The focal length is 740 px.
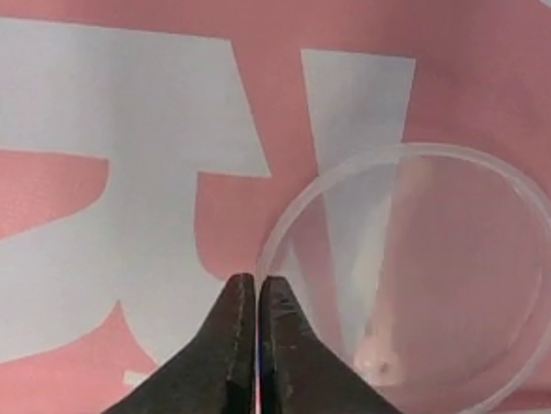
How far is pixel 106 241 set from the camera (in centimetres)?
16.1

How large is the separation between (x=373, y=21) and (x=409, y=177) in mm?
33

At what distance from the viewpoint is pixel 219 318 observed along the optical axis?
117 millimetres

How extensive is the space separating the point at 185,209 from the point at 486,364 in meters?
0.08

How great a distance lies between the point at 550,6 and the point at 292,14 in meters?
0.05

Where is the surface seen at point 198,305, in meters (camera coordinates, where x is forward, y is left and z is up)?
(0.165, 0.017, -0.022)

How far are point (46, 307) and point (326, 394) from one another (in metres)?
0.10

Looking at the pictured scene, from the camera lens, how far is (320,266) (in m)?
0.16

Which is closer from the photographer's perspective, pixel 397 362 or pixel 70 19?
pixel 70 19

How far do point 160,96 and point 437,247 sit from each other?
66 mm

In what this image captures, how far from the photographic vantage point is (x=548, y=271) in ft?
0.52

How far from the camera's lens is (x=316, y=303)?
0.16m

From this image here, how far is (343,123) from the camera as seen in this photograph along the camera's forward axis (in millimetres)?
149

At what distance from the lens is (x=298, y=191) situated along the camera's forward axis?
15.4 cm

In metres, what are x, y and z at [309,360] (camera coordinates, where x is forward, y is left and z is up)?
(0.098, -0.004, -0.020)

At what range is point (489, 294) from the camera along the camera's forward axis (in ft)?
0.53

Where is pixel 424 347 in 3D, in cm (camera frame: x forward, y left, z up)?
(16.6, -3.3, -3.1)

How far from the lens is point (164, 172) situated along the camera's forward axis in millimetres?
154

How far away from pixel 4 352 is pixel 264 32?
96mm
